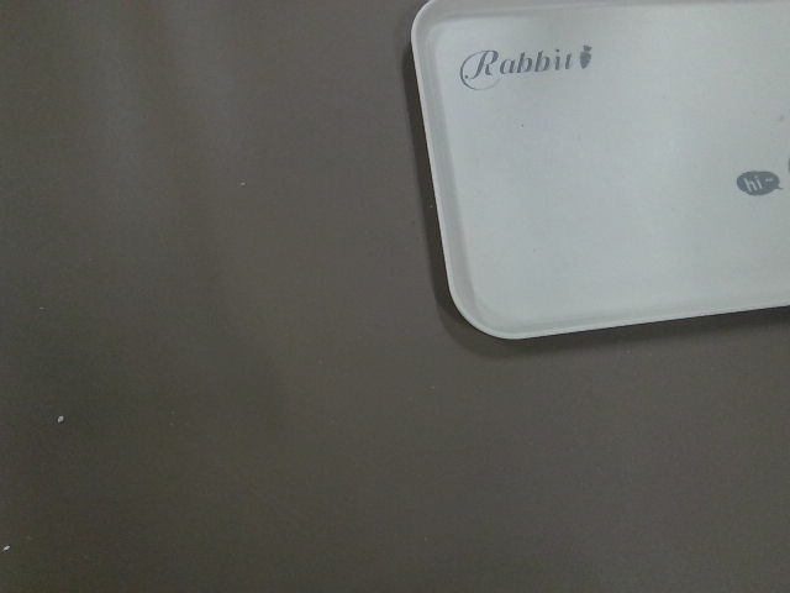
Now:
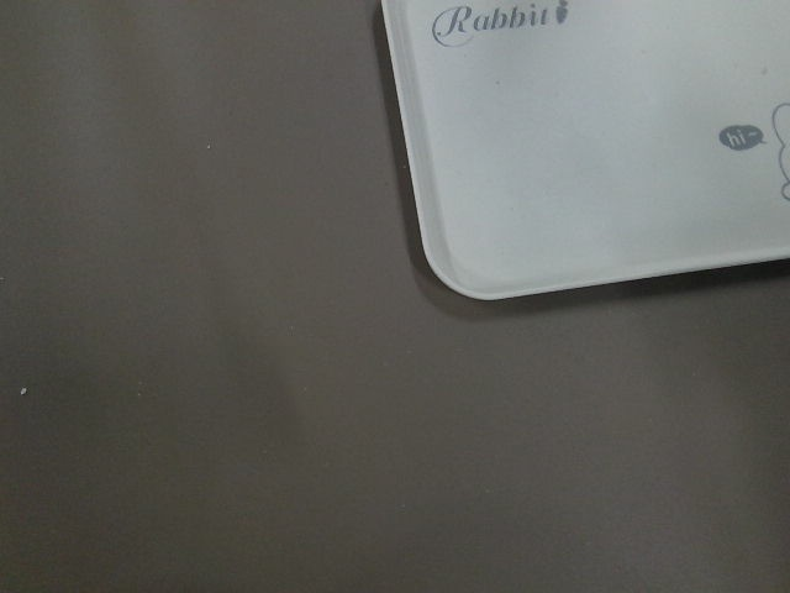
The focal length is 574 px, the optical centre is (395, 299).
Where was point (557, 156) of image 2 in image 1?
[579, 198]
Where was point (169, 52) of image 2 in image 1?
[206, 90]
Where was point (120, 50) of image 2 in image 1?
[159, 87]
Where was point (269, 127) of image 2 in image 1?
[301, 165]
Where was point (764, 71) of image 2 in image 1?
[782, 118]
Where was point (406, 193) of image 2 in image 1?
[432, 232]
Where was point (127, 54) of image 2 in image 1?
[166, 92]
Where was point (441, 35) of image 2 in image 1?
[468, 78]
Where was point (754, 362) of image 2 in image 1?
[768, 405]
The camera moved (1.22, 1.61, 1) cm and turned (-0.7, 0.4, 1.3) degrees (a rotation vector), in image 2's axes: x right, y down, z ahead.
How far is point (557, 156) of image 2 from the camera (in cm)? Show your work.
Match in image 1: (579, 198)
Lens distortion: small
Corrected for the turn = (579, 198) rotated by (0.7, -0.4, -1.3) degrees = (573, 187)
Disparity in y = 187 − 156 = 31 px
Pixels from centre = 187 − 299 = -112 px
Depth = (focal length × move down − pixels from centre × move ahead) ÷ disparity = (574 × 1.61 − (-112) × 1) ÷ 31 = (924.14 − (-112)) ÷ 31 = 1036.14 ÷ 31 = 33.4 cm
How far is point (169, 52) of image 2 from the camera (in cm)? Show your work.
Match in image 1: (206, 90)
Lens distortion: small
Corrected for the turn = (206, 90) rotated by (0.7, -0.4, -1.3) degrees = (196, 86)
Disparity in y = 86 − 52 = 34 px
Pixels from centre = 86 − 299 = -213 px
Depth = (focal length × move down − pixels from centre × move ahead) ÷ disparity = (574 × 1.61 − (-213) × 1) ÷ 34 = (924.14 − (-213)) ÷ 34 = 1137.14 ÷ 34 = 33.4 cm
